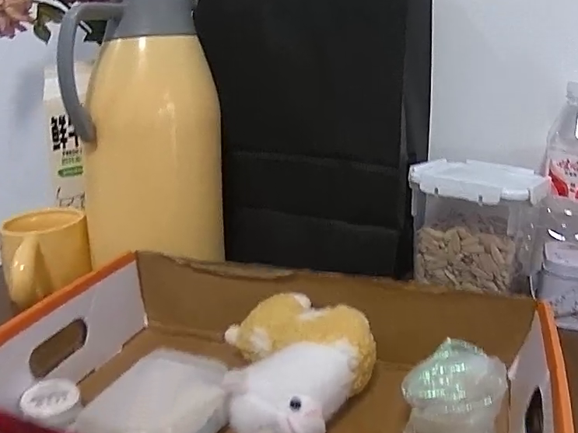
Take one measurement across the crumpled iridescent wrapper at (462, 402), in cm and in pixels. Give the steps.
Real span ≈ 6.0 cm
Opposite edges: (402, 390), (502, 411)
Span in pixels = sqrt((502 - 402)^2 + (411 - 390)^2) = 102 px
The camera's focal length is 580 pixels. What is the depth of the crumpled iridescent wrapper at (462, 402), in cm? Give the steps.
Distance from the camera = focal length * real span / span in pixels = 580 * 6.0 / 102 = 34.1 cm
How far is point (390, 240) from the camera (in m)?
0.567
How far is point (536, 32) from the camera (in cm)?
54.6
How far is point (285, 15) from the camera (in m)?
0.532
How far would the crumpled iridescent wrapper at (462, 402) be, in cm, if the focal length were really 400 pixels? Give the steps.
Distance from the camera = focal length * real span / span in pixels = 400 * 6.0 / 102 = 23.5 cm
